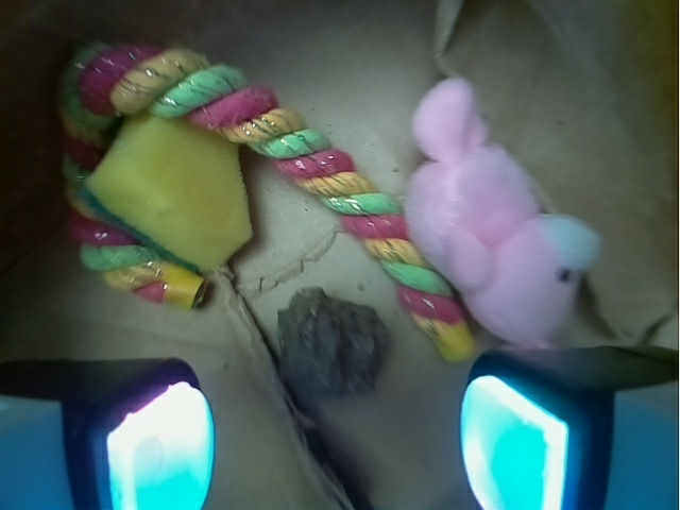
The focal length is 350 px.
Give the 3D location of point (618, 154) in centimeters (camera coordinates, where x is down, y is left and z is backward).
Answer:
(-4.0, -11.2, -12.2)

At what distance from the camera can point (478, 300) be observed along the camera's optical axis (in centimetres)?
10.1

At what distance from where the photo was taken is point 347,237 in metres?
0.133

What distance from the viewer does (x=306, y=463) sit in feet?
0.401

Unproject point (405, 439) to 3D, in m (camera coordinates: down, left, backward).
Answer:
(0.066, -0.030, -0.127)

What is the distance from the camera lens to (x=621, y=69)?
0.116 m

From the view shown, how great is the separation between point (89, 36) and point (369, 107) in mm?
97

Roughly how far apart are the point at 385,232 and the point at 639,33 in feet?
0.381

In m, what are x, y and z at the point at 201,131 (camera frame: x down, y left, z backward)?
(-0.037, 0.036, -0.101)

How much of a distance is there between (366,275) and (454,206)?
45 mm

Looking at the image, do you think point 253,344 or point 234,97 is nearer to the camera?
point 234,97

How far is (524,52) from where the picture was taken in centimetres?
12.4

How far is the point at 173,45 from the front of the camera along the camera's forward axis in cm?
11.8

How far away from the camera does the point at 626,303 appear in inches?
4.35

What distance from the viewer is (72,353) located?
0.136 meters

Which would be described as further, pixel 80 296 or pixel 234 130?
pixel 80 296

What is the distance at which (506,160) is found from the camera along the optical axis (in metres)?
0.105

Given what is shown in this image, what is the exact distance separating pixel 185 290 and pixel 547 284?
109 millimetres

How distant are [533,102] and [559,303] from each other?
0.078 m

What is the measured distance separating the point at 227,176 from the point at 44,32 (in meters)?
0.068
